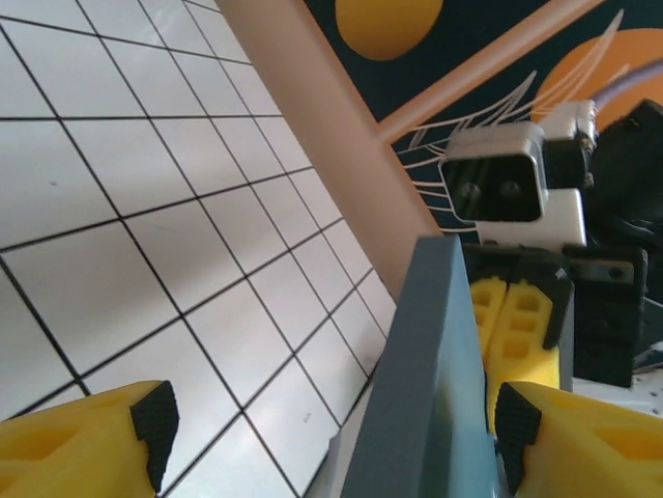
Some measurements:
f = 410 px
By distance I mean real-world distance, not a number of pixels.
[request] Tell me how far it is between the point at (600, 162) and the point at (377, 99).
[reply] 52.0 centimeters.
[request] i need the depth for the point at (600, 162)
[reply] 23.9 centimeters.
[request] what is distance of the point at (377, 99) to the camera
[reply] 70.9 centimeters.
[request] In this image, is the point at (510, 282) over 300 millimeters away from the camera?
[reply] No.
